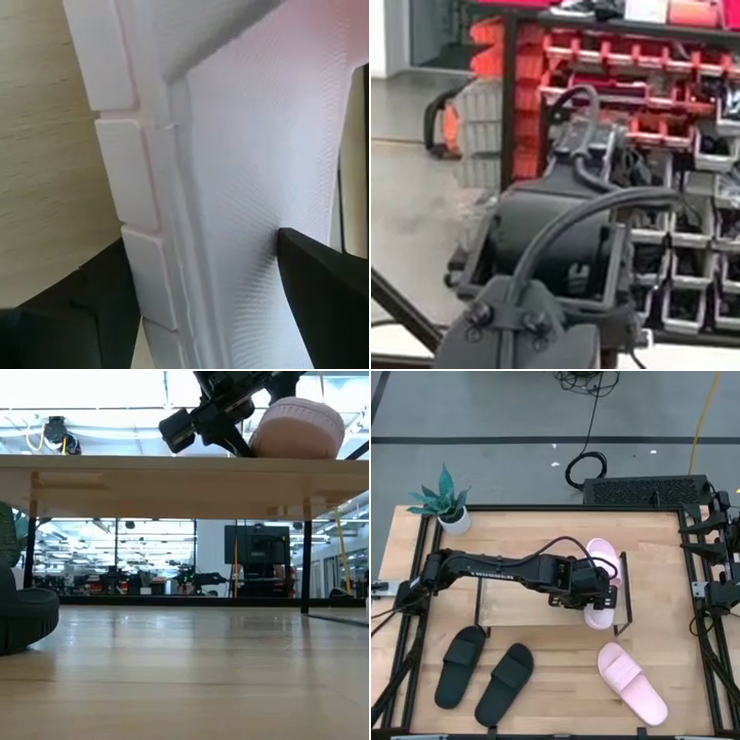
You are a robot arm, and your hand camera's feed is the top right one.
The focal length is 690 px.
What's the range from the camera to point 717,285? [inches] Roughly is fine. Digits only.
100

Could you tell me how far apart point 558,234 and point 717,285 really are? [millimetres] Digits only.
2320

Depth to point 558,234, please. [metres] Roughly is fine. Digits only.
0.34

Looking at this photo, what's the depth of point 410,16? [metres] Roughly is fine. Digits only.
5.81

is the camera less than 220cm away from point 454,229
No.

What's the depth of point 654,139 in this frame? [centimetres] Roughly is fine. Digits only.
236

